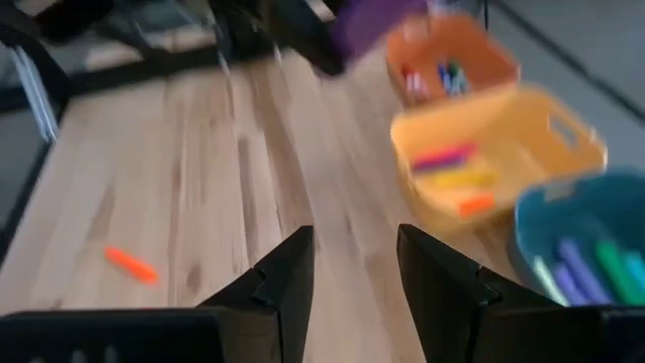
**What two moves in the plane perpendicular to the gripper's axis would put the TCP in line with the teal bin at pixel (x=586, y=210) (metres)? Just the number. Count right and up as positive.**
[0.276, -0.100]

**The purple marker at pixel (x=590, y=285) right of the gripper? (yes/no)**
Yes.

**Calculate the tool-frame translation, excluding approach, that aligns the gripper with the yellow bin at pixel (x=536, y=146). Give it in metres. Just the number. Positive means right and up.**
[0.259, -0.050]

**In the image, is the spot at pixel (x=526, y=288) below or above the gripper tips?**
Below.

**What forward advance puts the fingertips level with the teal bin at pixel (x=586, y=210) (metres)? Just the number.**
0.230

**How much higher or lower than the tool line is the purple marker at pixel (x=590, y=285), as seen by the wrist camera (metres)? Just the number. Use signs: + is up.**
-0.150

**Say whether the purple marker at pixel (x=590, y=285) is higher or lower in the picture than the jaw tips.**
Lower.

